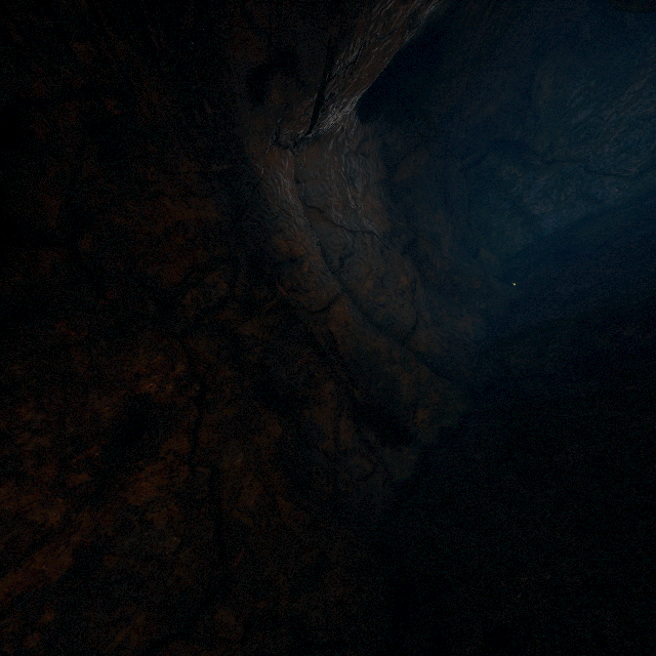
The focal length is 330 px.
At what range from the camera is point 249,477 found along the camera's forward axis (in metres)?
3.01

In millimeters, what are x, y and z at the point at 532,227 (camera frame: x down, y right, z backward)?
(-3386, 6858, -11000)

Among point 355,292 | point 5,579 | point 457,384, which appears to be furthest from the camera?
point 355,292

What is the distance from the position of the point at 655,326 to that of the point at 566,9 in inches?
300

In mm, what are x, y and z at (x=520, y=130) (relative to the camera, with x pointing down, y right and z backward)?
(-5569, 5424, -9258)

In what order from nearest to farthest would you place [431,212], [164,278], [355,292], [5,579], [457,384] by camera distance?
1. [5,579]
2. [164,278]
3. [457,384]
4. [355,292]
5. [431,212]

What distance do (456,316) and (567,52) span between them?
749 cm

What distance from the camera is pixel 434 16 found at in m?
4.89

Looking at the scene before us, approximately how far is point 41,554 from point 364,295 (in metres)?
4.81

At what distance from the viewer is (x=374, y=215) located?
688cm

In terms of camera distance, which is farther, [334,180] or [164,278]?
[334,180]

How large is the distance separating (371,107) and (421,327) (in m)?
4.10

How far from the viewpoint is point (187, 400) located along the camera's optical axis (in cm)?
306

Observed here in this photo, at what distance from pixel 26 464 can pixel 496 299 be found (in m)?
7.81

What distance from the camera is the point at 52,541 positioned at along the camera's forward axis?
7.72 feet

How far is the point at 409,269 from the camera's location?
6.47m

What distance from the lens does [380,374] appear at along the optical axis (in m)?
4.95

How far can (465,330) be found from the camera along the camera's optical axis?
657cm

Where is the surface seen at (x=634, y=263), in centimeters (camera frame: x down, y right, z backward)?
(-109, 522, -558)

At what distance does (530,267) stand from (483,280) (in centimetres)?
264

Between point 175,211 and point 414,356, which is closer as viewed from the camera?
point 175,211

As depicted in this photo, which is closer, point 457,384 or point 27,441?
point 27,441

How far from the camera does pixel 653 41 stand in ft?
25.5
